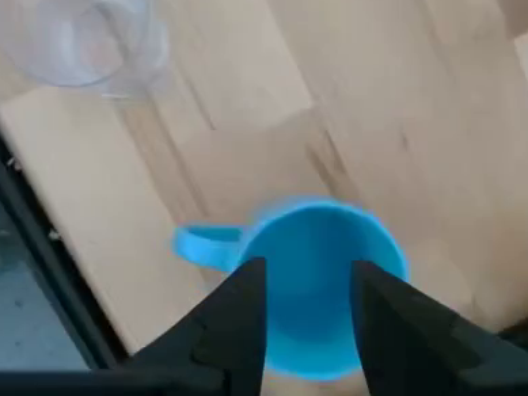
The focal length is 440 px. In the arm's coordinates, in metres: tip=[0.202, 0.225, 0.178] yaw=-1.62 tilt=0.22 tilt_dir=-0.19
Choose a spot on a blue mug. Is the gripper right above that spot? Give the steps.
Blue mug: pixel (308, 289)
Going straight down, the gripper lands at: (292, 215)
Error right in the picture ≈ 0.010 m
Error up in the picture ≈ -0.039 m
Picture right, in the arm's axes = (cos(yaw), sin(yaw)) = (cos(-1.62), sin(-1.62)) = (-0.049, -0.999)
Picture up, in the arm's axes = (-sin(yaw), cos(yaw)) = (0.999, -0.049)
Move = error right · picture right + error up · picture up = 0.010 · (-0.049, -0.999) + (-0.039) · (0.999, -0.049) = (-0.039, -0.008) m
Target = tip + move = (0.202, 0.225) + (-0.039, -0.008) = (0.163, 0.217) m
Length of the move = √((-0.039)² + (-0.008)²) = 0.040 m
Lined up (within 0.02 m)? 0.040 ≥ 0.02, so no
